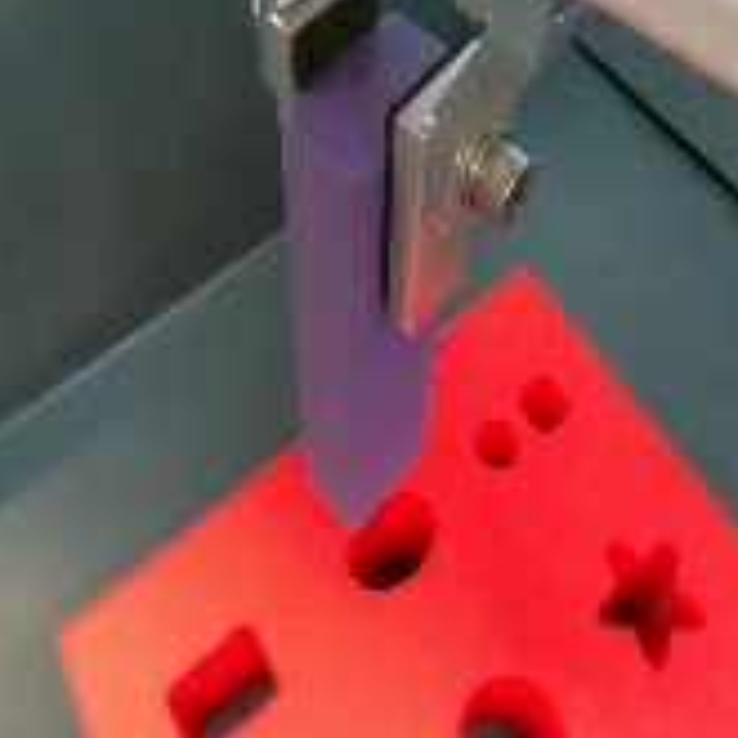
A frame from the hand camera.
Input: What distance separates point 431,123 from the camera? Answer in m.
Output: Estimated at 0.117m.
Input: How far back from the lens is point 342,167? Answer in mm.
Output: That's 124mm.
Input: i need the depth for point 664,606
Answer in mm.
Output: Roughly 265mm.
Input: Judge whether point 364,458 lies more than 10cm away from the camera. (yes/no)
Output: Yes.
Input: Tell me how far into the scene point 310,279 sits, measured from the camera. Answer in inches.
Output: Depth: 5.8in.
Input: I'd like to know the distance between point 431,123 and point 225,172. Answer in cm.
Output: Around 26.7cm.
